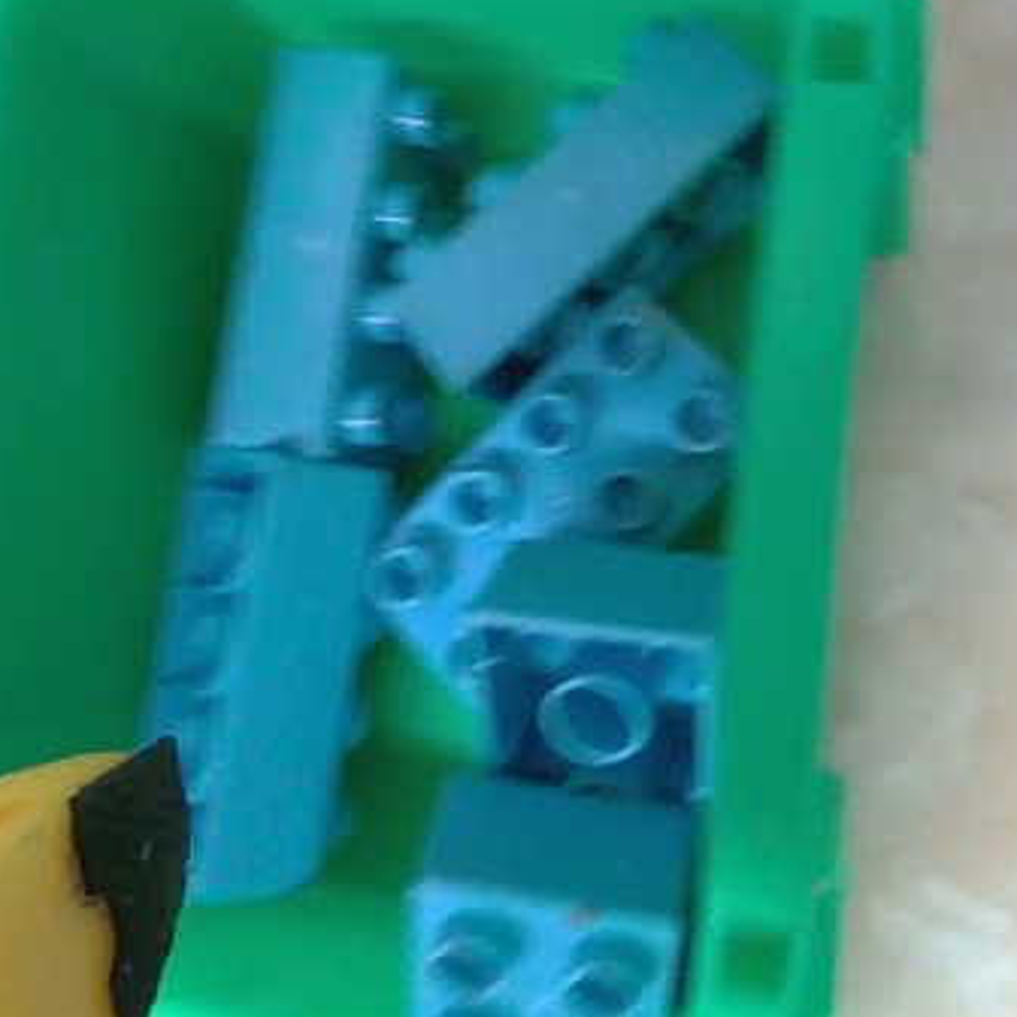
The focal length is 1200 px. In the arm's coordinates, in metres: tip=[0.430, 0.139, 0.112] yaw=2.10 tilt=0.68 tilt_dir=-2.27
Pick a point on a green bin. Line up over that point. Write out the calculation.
Green bin: at (46, 231)
Spot straight below the gripper: (687, 770)
Gap right in the image ≈ -0.090 m
Gap up in the image ≈ 0.064 m
Image right, in the arm's axes = (cos(yaw), sin(yaw)) = (cos(2.10), sin(2.10)) = (-0.505, 0.863)
Image up, in the arm's axes = (-sin(yaw), cos(yaw)) = (-0.863, -0.505)
Move = gap right * image right + gap up * image up = -0.090 * (-0.505, 0.863) + 0.064 * (-0.863, -0.505) = (-0.010, -0.110) m
Goal = tip + move = (0.430, 0.139) + (-0.010, -0.110) = (0.420, 0.029) m
Length of the move = sqrt((-0.010)^2 + (-0.110)^2) = 0.110 m
Lined up already (within 0.02 m)? 0.110 >= 0.02, so no
